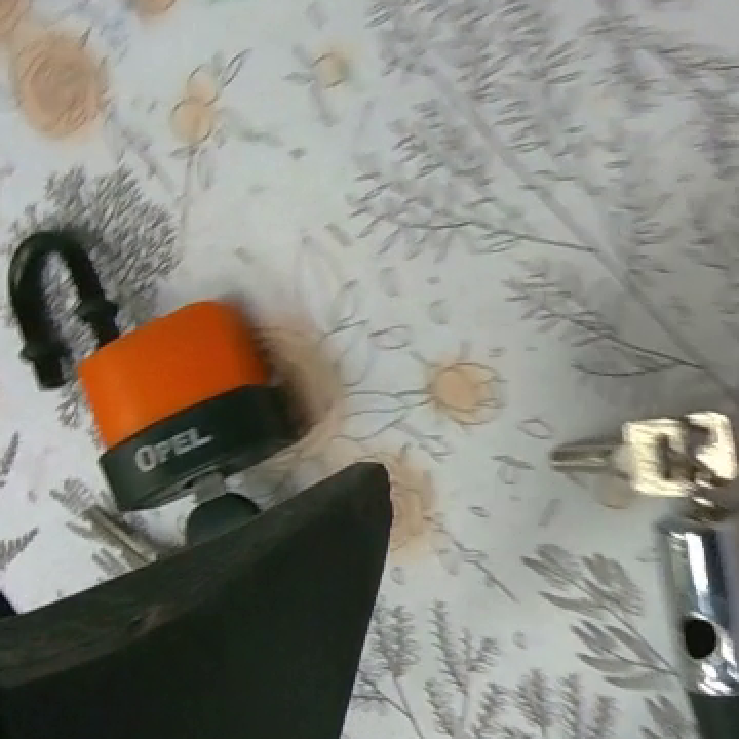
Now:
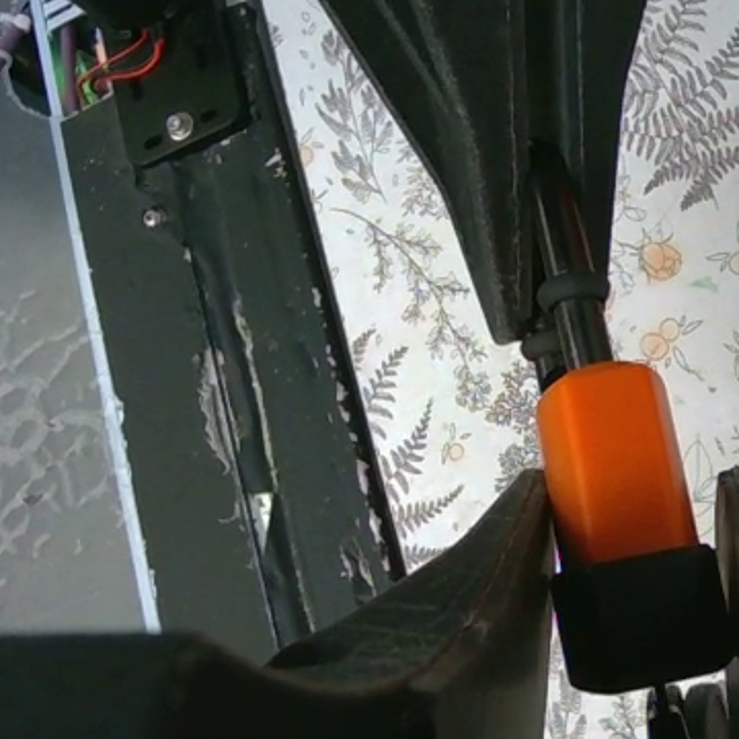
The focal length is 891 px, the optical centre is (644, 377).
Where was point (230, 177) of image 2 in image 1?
out of view
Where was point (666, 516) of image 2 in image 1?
moved
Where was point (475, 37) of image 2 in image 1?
moved
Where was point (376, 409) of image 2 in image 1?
out of view
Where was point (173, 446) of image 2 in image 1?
out of view
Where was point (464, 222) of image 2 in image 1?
moved
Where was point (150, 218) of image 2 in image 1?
out of view
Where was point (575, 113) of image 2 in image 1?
moved
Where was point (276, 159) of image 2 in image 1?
out of view
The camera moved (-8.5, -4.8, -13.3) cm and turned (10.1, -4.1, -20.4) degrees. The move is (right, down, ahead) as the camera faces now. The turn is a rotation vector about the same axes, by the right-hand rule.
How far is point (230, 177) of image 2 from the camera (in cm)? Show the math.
Match in image 1: out of view, so can't triangulate
Depth by eye ≈ 45.2 cm
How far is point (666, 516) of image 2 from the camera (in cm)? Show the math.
Match in image 1: it moved, so can't triangulate
Depth by eye ≈ 11.7 cm
